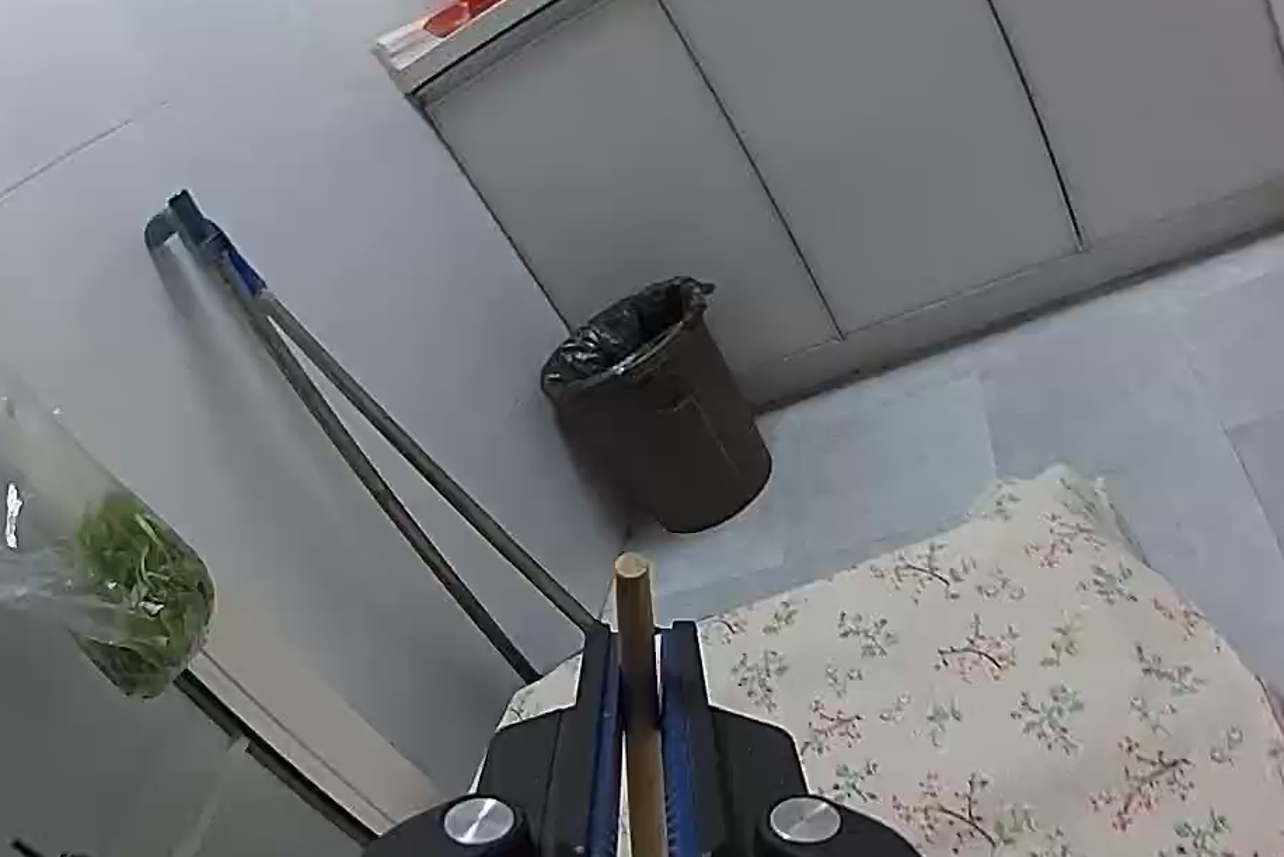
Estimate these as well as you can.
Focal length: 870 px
Q1. Which way should the camera turn, right or left, for the floral cloth at (1004, 687) to still be visible after whatever is at the centre of the current view has left the frame?
A1. right

Q2. To push the floral cloth at (1004, 687) off the nearer of the photo's left and right edges, which side of it do I poke, left or right?
A2. left

